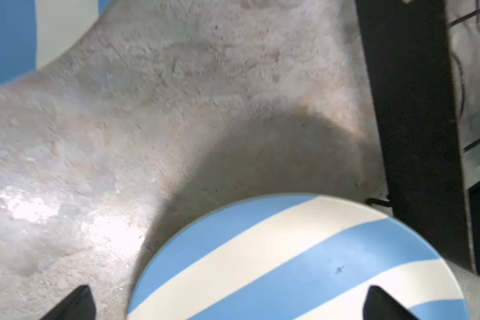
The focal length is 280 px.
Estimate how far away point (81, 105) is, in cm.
14.7
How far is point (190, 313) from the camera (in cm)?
16.6
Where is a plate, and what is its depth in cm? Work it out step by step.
Pixel: (252, 290)
Edges: (135, 288), (459, 288)
Apparent size = 459 - 135 = 324 px
Real size ≈ 18.1 cm
Distance from the camera = focal length × real size / apparent size = 280 × 18.1 / 324 = 15.6 cm
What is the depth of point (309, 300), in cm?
16.8
